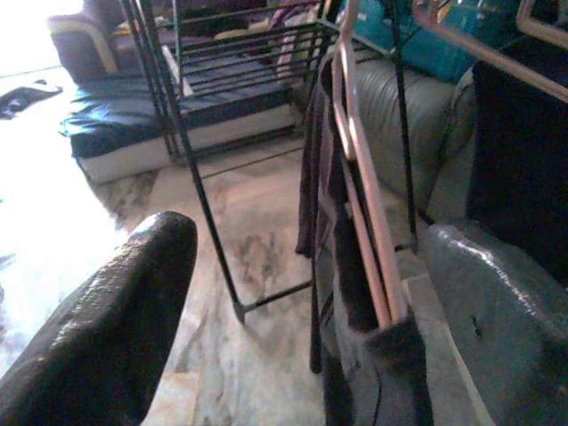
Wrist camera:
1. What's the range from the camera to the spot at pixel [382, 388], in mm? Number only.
159
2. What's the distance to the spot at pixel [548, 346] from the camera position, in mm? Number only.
57
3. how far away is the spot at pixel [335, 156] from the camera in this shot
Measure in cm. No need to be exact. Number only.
26
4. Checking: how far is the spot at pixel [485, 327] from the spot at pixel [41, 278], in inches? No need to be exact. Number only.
49
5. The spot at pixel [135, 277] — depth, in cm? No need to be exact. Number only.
7
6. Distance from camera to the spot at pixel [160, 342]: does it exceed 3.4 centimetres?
Yes
